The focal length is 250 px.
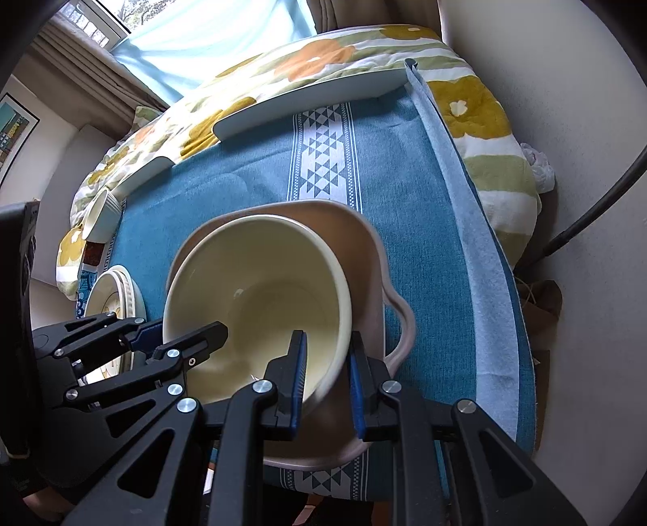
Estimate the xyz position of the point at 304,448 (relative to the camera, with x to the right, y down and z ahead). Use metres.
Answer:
(-0.010, 0.083, 0.100)

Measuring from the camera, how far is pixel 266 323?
0.16 meters

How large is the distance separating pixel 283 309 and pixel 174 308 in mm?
72

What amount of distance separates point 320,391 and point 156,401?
0.214 feet

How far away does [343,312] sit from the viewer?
10.2cm

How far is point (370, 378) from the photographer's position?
0.08m

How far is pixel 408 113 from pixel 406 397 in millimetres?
253

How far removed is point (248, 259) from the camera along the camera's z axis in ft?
0.49

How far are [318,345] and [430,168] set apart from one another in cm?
16.9

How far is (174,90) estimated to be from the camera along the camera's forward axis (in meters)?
1.04

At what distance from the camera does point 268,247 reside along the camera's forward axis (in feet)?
0.46

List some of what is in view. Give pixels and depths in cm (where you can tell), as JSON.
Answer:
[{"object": "pink dish", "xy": [364, 259], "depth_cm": 12.3}, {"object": "black cable", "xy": [586, 215]}, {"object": "floral quilt", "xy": [307, 65], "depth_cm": 60.3}, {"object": "ribbed cup", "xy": [101, 215]}]

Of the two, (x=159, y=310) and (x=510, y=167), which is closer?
(x=159, y=310)

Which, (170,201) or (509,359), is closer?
(509,359)

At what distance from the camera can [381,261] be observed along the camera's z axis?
0.11 m

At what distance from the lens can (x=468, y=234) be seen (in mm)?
149

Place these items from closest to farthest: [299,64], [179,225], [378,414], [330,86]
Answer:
[378,414], [330,86], [179,225], [299,64]

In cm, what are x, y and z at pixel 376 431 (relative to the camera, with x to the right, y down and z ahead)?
(1.6, 4.7, 6.4)
